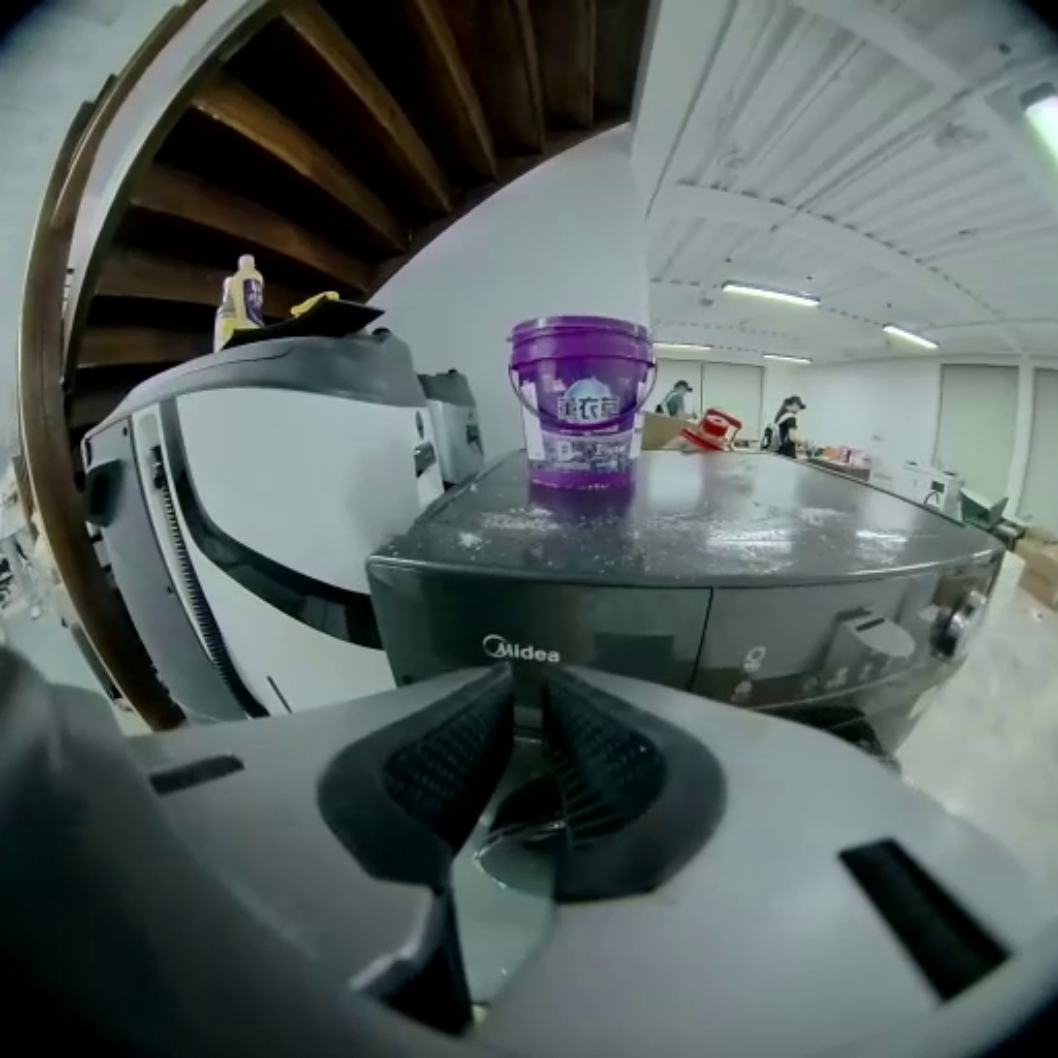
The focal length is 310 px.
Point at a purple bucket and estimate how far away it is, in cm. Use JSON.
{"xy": [581, 372], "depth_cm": 28.8}
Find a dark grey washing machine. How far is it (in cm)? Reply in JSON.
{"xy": [780, 585], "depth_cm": 13.9}
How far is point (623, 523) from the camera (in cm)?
22.7
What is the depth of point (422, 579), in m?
0.179
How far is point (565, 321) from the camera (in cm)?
26.9
